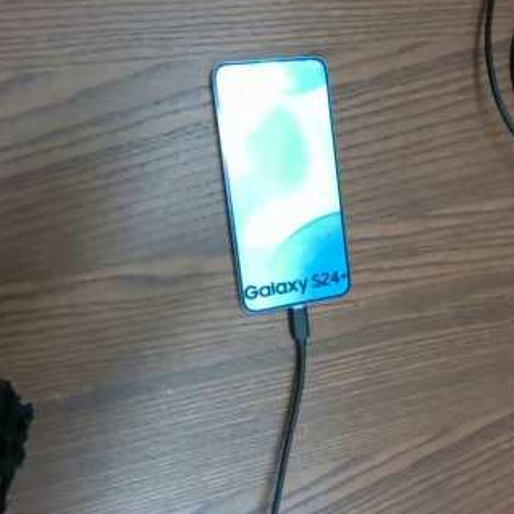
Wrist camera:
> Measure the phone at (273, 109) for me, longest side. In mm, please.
157 millimetres
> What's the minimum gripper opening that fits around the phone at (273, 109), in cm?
7.3 centimetres
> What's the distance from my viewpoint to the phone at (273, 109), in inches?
13.1 inches
